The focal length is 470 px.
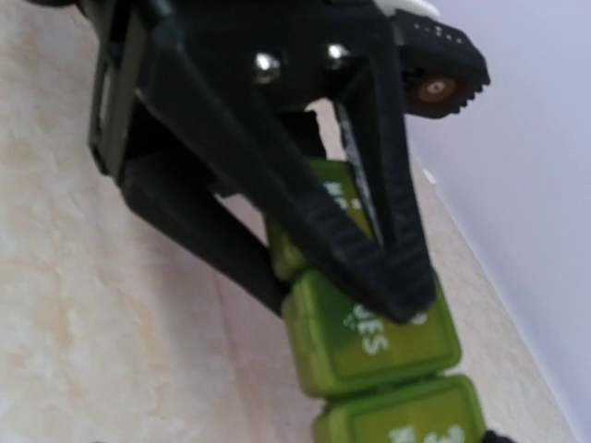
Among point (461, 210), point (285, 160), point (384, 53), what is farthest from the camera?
point (461, 210)

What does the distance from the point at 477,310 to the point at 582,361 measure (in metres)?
0.165

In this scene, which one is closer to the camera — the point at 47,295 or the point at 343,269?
the point at 343,269

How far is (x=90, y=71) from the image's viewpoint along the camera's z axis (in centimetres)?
37.6

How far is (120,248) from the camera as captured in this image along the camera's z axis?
292 mm

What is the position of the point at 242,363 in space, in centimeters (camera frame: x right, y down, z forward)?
(-3.1, 9.1, 29.5)

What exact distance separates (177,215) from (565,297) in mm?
575

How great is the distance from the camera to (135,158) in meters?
0.126

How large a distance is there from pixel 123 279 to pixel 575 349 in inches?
21.25

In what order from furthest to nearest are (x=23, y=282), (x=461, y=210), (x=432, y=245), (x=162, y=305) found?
(x=461, y=210) > (x=432, y=245) > (x=162, y=305) > (x=23, y=282)

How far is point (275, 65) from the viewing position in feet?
0.313

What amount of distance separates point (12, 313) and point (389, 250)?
0.695 ft

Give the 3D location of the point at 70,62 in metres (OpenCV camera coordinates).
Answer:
(-0.188, -0.136, 0.369)

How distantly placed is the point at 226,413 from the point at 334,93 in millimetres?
213

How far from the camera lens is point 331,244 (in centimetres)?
9.5

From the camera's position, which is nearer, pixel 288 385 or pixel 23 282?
pixel 23 282

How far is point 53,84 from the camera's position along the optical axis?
341 mm

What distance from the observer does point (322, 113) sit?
0.590 meters

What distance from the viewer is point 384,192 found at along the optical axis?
4.31 inches

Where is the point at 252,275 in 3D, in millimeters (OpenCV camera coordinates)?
(-10, 14, 126)

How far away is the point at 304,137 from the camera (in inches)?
5.73
